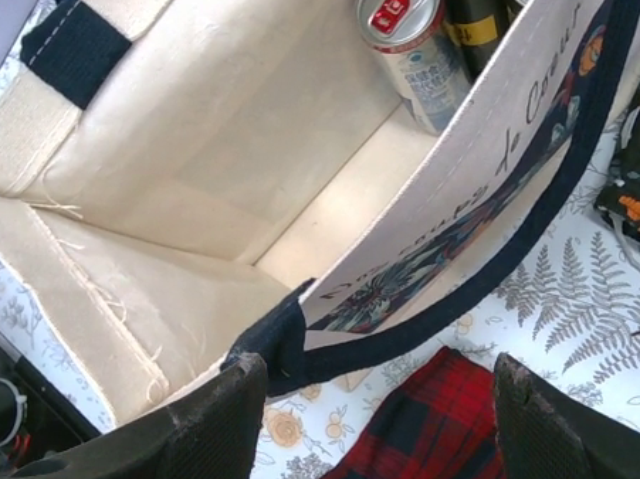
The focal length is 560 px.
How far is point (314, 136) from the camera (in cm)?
40.0
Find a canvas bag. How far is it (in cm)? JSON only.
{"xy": [200, 146], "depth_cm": 31.4}
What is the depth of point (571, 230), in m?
0.399
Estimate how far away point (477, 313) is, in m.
0.414
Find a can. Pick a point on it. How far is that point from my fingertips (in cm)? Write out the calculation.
Where the fingertips would meet: at (376, 365), depth ≈ 14.9 cm
Can: at (399, 0), depth ≈ 31.4 cm
Forward = object depth − fingertip depth = 31.4 − 14.9 = 16.5 cm
Right of the fingertips ≈ 1.1 cm
Down from the fingertips ≈ -18.5 cm
Straight-line distance = √(forward² + right² + down²) = √(16.5² + 1.1² + (-18.5)²) = 24.8 cm
